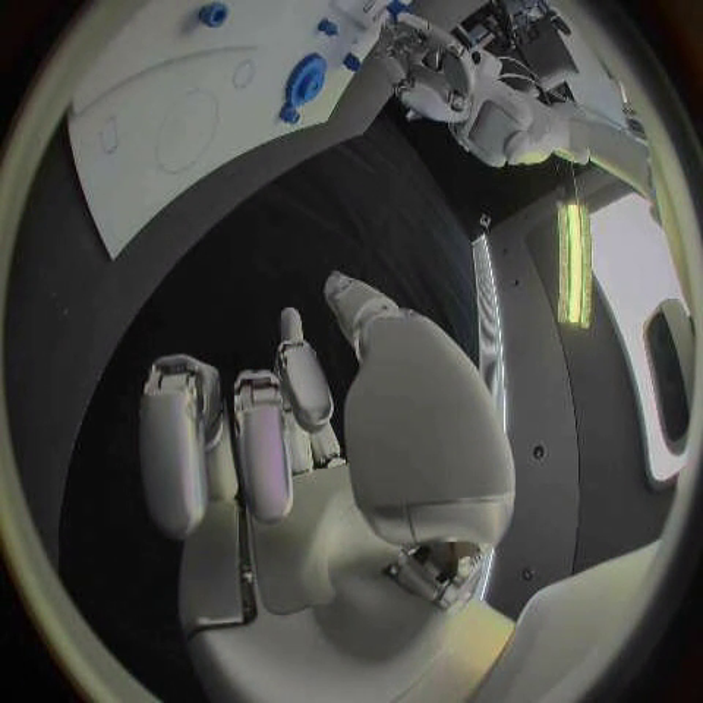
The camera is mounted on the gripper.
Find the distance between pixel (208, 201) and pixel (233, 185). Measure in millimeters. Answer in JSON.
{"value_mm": 47}

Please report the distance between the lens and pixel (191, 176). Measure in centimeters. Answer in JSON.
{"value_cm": 12.9}

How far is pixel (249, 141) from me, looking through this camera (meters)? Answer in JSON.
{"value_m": 0.169}

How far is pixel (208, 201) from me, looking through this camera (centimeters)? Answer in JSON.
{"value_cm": 19.1}

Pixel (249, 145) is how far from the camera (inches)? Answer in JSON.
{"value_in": 6.9}

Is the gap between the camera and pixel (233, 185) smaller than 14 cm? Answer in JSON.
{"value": false}

